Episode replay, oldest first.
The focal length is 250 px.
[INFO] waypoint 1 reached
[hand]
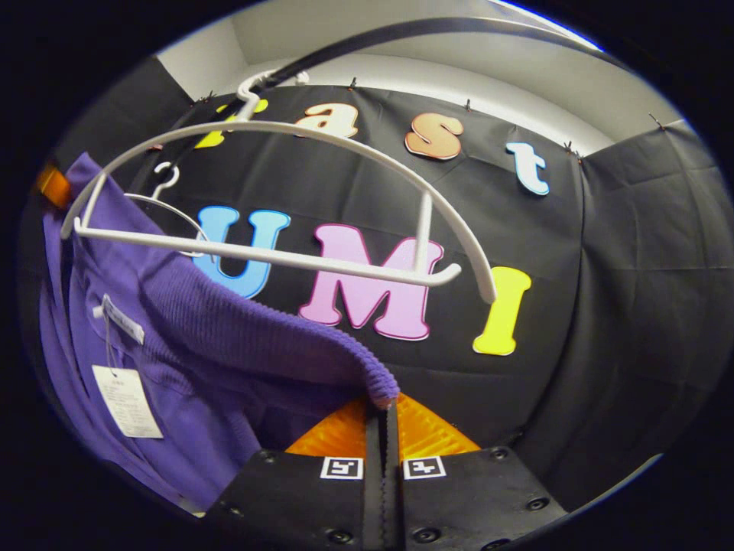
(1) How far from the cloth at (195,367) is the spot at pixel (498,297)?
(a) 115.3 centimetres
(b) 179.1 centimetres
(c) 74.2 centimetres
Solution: c
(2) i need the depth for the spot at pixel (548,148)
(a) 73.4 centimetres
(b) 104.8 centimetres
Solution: a
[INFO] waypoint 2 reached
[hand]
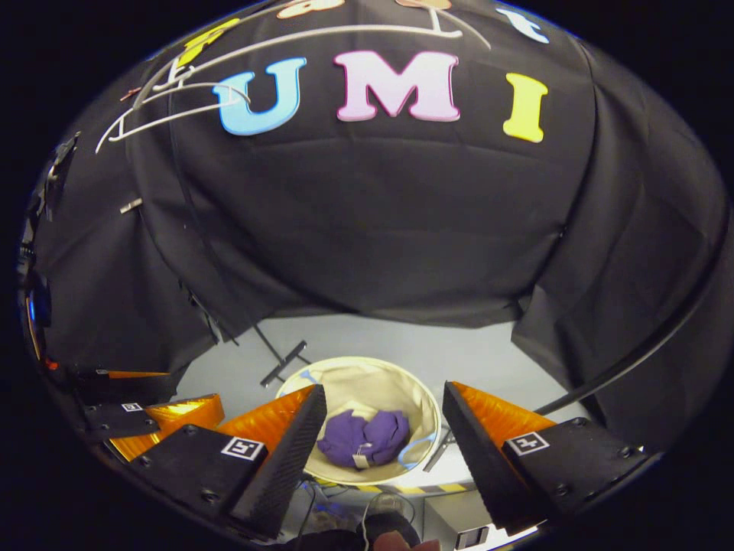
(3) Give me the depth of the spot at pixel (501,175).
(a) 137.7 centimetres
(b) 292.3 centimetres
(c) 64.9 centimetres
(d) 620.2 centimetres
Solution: c
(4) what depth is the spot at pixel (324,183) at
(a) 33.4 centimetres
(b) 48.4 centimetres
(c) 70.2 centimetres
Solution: c
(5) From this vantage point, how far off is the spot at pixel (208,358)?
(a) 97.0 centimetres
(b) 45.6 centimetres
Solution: a
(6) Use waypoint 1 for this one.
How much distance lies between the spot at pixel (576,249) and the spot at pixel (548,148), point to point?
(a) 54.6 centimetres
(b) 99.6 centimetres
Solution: a
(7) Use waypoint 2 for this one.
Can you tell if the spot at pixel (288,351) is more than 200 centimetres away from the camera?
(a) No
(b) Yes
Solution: a
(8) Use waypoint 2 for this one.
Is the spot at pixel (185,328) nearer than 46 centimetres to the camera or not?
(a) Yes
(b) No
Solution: b
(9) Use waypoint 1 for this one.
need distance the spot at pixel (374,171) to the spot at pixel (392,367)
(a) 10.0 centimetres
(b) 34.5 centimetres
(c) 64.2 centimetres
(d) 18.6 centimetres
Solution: c
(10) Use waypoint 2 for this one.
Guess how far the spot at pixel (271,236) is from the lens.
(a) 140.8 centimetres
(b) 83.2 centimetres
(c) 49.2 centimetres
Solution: b
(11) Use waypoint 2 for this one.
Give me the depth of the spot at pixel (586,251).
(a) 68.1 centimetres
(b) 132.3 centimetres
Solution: a
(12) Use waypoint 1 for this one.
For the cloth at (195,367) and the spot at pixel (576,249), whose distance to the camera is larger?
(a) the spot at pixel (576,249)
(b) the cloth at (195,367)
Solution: a
